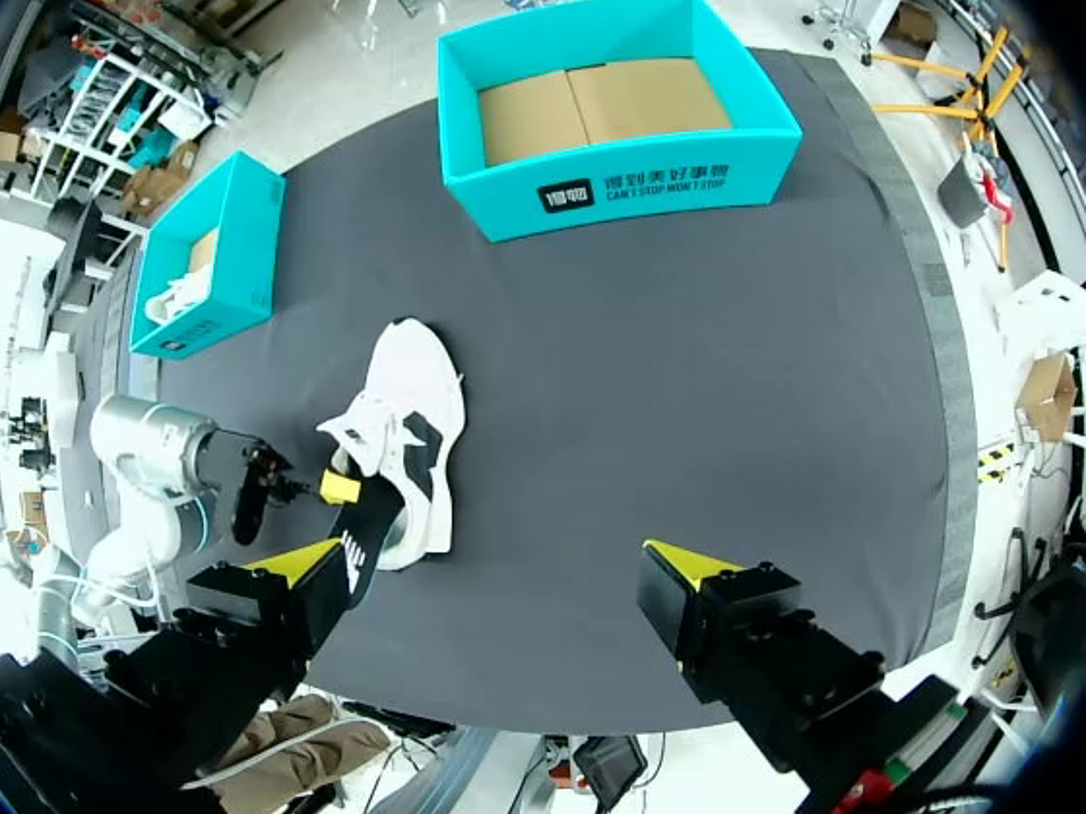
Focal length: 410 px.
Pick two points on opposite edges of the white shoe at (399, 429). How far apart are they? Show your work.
Actual span: about 24.1 cm
Endpoints: (370, 360), (449, 547)
Span in the image = sqrt((449 - 370)^2 + (547 - 360)^2) = 203 px
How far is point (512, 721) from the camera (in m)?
0.43
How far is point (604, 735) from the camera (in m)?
0.39
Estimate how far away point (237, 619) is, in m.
0.07
